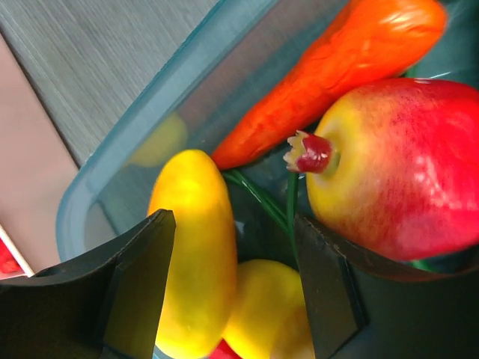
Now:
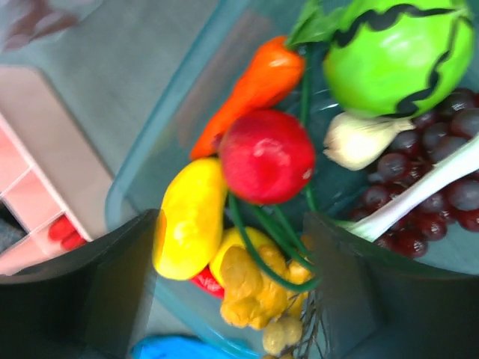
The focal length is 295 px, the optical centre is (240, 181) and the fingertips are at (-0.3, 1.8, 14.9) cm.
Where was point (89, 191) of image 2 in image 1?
[36, 181]
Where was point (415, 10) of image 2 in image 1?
out of view
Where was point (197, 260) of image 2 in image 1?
[208, 332]
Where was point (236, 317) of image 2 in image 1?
out of view
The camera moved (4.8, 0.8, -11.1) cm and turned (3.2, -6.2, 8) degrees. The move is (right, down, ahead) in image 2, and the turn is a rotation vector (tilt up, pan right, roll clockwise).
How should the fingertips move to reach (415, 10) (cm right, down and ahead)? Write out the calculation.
In image 1: out of view, so can't triangulate
Depth ≈ 14.8 cm
Right of the camera ≈ 8.9 cm
Down from the camera ≈ -8.7 cm
From the fingertips = (right, down, depth) - fingertips = (8.9, -8.7, 14.8) - (-0.3, 1.8, 14.9) = (9.2, -10.5, -0.1) cm
If I closed now, would that point be between the fingertips? no
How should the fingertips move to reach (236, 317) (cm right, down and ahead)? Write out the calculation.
In image 1: out of view, so can't triangulate
Depth ≈ 23.2 cm
Right of the camera = (x - centre x) * depth / focal length = (236 - 240) * 23.2 / 295 = -0.3 cm
Down from the camera = (y - centre y) * depth / focal length = (317 - 181) * 23.2 / 295 = 10.7 cm
From the fingertips = (right, down, depth) - fingertips = (-0.3, 10.7, 23.2) - (-0.3, 1.8, 14.9) = (0.0, 8.9, 8.3) cm
If I closed now, would that point be between the fingertips? no
